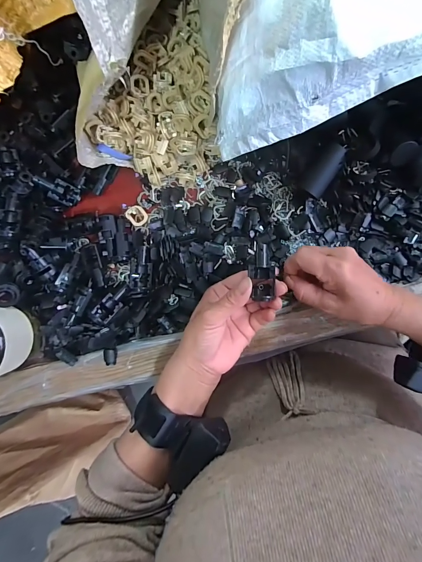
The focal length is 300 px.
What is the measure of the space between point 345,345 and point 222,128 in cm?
35.0

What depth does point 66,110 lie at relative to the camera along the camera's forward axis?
0.359 m

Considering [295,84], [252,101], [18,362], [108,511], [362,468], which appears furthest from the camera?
[18,362]

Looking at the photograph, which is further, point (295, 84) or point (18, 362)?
point (18, 362)

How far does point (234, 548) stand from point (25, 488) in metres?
0.706

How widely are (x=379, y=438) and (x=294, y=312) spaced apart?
0.154 metres

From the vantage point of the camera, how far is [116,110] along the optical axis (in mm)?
353

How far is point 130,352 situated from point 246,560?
229 millimetres

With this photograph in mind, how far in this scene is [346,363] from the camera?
1.331 feet

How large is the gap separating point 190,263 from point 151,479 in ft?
0.712

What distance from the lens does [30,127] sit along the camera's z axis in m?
0.360

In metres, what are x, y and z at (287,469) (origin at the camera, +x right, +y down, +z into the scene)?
(0.057, 0.132, 0.233)

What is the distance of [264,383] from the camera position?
393 mm

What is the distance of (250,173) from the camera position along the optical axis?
35.7cm

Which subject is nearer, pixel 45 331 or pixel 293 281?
pixel 293 281

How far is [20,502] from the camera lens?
0.712 meters

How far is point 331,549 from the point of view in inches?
7.59

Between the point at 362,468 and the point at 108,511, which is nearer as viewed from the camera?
the point at 362,468

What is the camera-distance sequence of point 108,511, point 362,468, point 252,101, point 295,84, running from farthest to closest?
point 108,511 → point 252,101 → point 295,84 → point 362,468

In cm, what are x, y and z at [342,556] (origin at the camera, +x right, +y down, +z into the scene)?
(7.6, 15.4, 18.9)

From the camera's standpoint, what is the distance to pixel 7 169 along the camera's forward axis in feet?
1.195

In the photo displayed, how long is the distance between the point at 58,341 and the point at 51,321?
25 millimetres

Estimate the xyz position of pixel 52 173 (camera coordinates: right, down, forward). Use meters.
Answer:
(-0.192, -0.134, 0.366)
